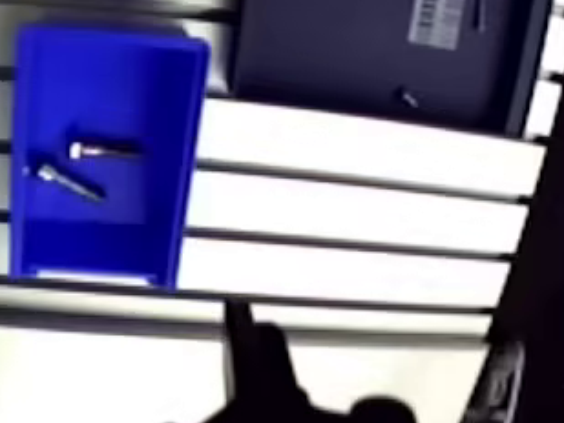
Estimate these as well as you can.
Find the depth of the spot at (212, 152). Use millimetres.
462mm

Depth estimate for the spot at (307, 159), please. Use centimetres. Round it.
48cm

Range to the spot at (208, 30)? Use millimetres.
431mm

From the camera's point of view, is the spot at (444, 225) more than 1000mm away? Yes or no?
No

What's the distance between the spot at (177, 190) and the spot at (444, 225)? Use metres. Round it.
0.22m

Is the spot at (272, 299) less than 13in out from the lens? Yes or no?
No

